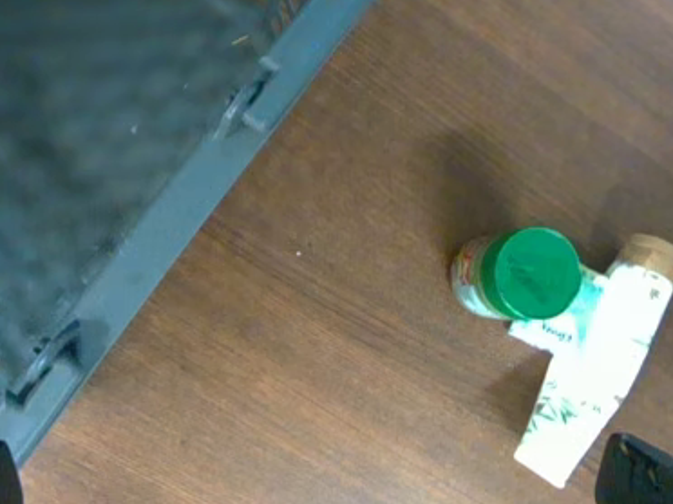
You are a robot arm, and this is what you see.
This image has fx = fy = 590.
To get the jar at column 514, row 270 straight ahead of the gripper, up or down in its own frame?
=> down
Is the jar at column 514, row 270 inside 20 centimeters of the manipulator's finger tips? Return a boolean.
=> false
